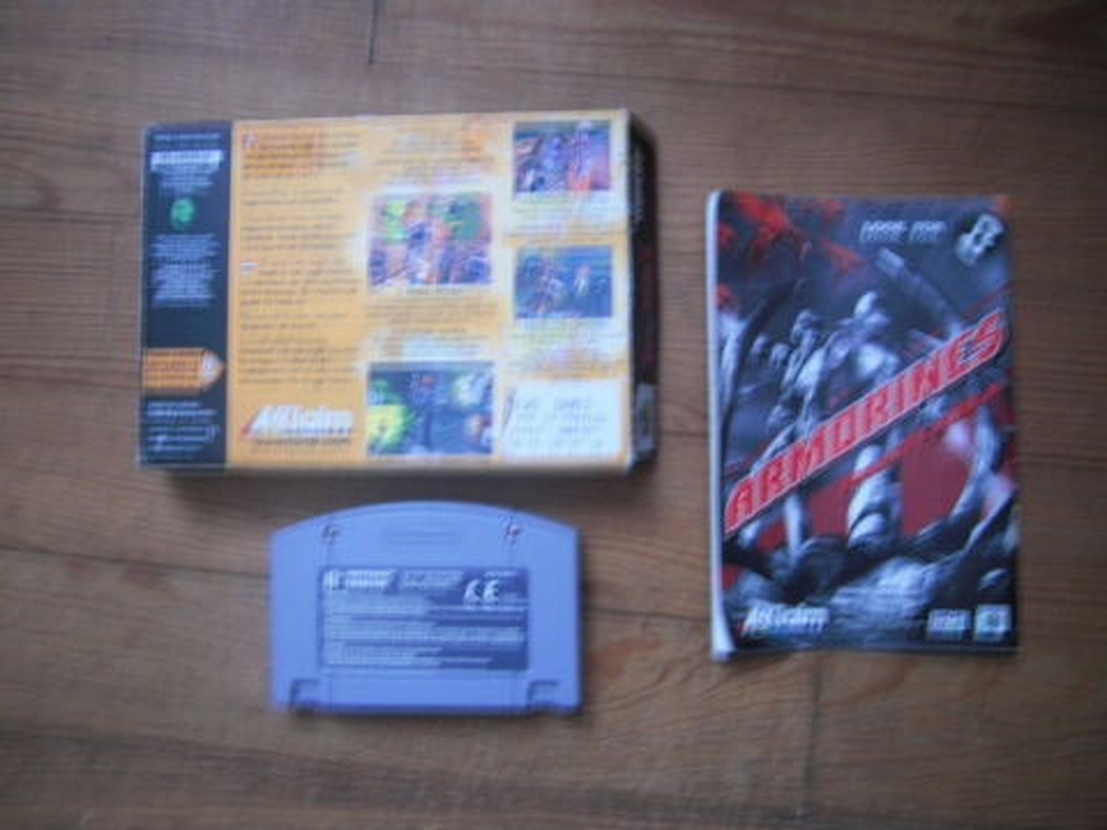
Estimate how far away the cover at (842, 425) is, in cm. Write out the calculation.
Edge pixels: (859, 197), (865, 647)
Physical size ≈ 17.1 cm
Size in the image = √((865 - 859)² + (647 - 197)²) = 450 px
Focal length ≈ 900 px
Depth = focal length · physical size / size in the image = 900 · 17.1 / 450 = 34.2 cm
